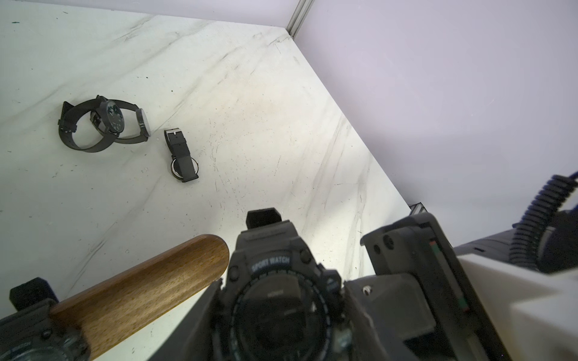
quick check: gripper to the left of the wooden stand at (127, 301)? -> No.
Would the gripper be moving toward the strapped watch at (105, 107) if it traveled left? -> Yes.
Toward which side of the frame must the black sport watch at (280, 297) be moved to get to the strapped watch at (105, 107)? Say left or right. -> Left.
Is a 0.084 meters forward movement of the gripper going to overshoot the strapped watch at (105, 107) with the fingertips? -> No.
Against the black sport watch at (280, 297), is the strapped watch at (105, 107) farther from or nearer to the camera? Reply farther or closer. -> Farther.
